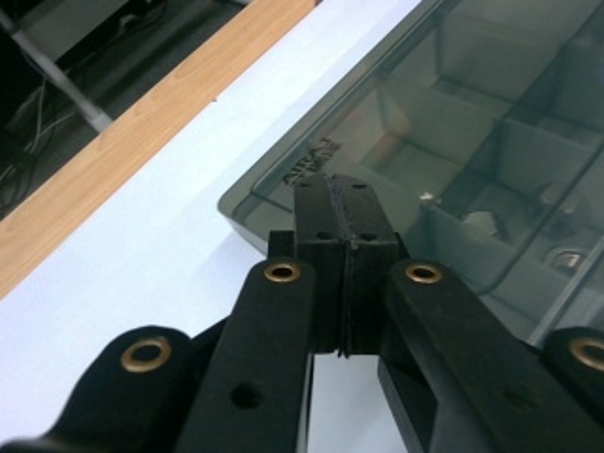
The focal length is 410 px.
Which is further off, the box lid at (x=516, y=142) or the spot at pixel (x=227, y=121)? Reply in plain English. It's the spot at pixel (x=227, y=121).
How far is the spot at pixel (x=151, y=165) from me, looking through this camera? No need to be exact. Reply in plain English. It's 272 millimeters away.
quick q: the spot at pixel (x=216, y=312) under 300 millimeters from the cam? Answer yes or no. yes
Depth of the spot at pixel (x=97, y=99) minus depth of the spot at pixel (x=167, y=221)? No need to be exact. Reply in plain English. The spot at pixel (x=97, y=99) sits 1345 millimeters further back.
The spot at pixel (x=340, y=257) closer than the spot at pixel (x=195, y=223)? Answer yes or no. yes
